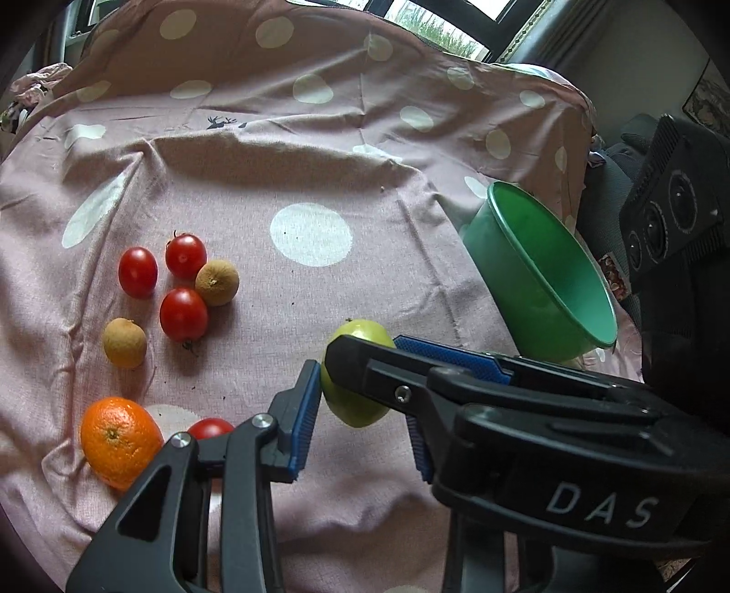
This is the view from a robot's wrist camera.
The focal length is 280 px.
How far away does the surface at (336,340) sit from the point where this was shot in cm? Round it.
10
camera distance: the surface at (571,244) less than the surface at (450,296)?
no
Could you estimate how far the surface at (292,150) is from the camera in cm? Round it.
22
Please report the distance between the lens and the surface at (289,359). Use cm. Round it.
15
Need to know if the surface at (496,353) is further from the camera than the surface at (133,356).
yes
